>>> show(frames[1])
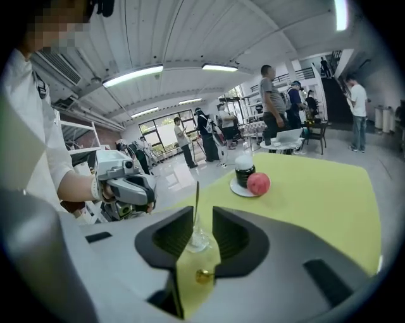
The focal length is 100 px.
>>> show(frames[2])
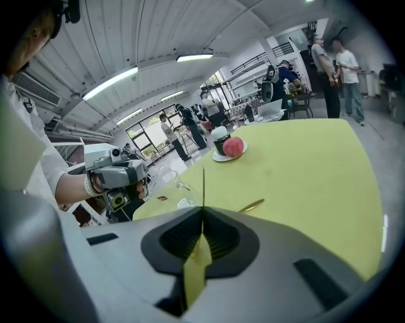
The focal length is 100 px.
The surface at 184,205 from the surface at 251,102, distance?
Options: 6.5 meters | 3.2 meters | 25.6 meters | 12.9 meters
3.2 meters
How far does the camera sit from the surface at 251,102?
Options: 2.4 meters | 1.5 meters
2.4 meters
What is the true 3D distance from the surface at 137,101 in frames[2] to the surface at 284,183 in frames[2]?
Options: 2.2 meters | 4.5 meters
4.5 meters
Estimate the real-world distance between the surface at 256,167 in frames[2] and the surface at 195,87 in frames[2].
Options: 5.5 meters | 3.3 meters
5.5 meters
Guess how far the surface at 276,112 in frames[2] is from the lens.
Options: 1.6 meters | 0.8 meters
0.8 meters
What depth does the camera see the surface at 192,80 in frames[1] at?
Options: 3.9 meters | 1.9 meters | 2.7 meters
2.7 meters
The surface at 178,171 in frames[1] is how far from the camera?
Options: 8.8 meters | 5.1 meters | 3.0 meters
3.0 meters
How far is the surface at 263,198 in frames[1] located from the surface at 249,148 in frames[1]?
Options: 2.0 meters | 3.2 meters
3.2 meters
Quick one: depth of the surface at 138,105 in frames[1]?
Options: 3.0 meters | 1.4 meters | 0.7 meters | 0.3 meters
3.0 meters
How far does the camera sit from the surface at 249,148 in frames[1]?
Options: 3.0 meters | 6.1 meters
3.0 meters
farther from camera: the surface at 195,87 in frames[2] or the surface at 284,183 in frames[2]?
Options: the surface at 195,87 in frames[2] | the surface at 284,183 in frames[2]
the surface at 195,87 in frames[2]
